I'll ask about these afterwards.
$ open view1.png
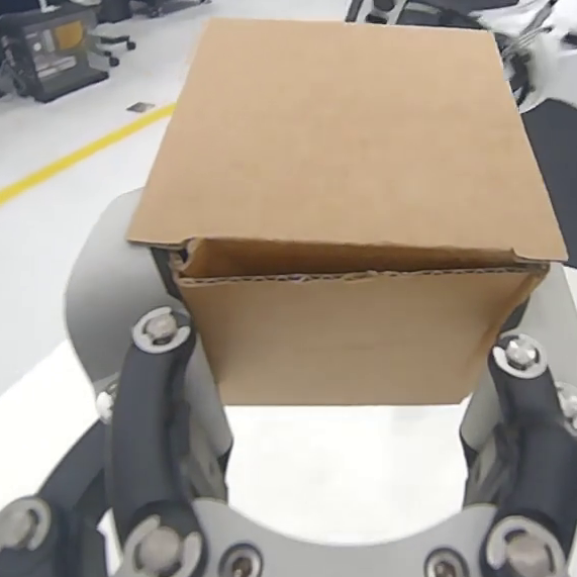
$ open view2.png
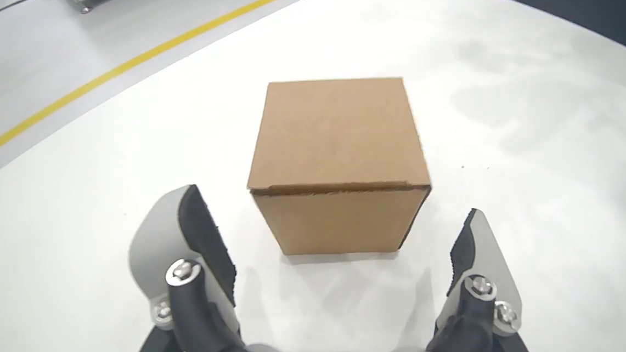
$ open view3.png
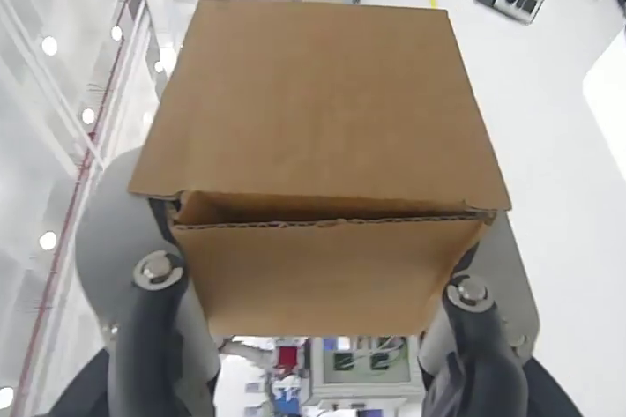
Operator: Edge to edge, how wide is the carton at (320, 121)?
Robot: 8.5 cm
